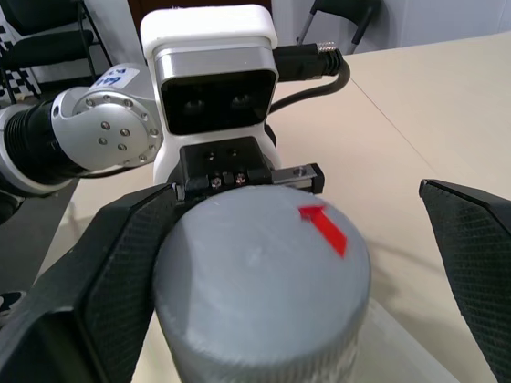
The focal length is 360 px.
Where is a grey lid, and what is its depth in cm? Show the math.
Pixel: (256, 295)
Opposite edges: (155, 297), (370, 266)
Size in pixels = sqrt((370 - 155)^2 + (297 - 266)^2) = 217 px
True size ≈ 4.6 cm
Distance = focal length * true size / size in pixels = 360 * 4.6 / 217 = 7.6 cm
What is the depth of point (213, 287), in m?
0.072
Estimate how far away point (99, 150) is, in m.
0.231
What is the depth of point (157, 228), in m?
0.079
